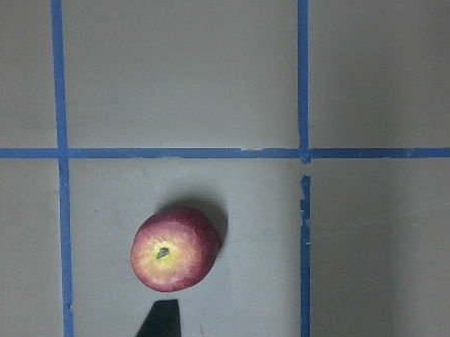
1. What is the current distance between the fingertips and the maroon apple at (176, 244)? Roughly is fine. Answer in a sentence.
The gap is 28 centimeters.
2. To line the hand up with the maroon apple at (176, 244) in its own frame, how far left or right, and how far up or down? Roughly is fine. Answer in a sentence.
You'd move 11 centimeters left and 6 centimeters down.
